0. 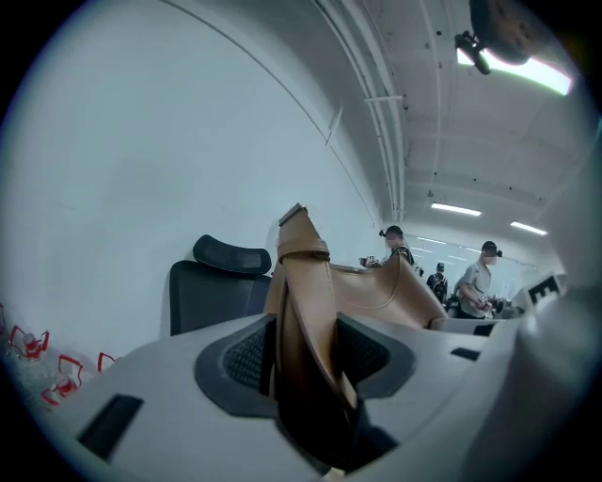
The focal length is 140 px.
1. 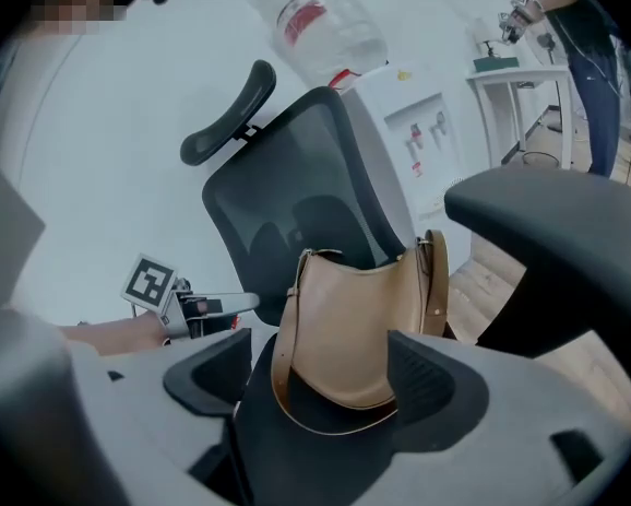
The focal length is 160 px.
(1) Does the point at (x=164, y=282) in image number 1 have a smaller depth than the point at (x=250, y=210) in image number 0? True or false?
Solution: true
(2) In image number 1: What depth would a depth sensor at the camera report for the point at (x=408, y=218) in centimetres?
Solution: 45.6 cm
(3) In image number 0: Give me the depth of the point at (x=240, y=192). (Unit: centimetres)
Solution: 72.5 cm
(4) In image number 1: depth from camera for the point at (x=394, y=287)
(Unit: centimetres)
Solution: 22.6 cm
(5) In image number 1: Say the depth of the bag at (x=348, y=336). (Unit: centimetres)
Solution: 24.0 cm
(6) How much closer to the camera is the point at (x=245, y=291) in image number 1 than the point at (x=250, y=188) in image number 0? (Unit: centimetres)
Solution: 28.6 cm
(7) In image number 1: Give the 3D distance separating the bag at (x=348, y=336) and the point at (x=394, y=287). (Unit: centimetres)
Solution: 10.2 cm
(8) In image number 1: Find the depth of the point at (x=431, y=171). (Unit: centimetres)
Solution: 40.9 cm
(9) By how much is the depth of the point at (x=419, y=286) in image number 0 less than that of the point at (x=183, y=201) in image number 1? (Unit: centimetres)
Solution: 33.8 cm
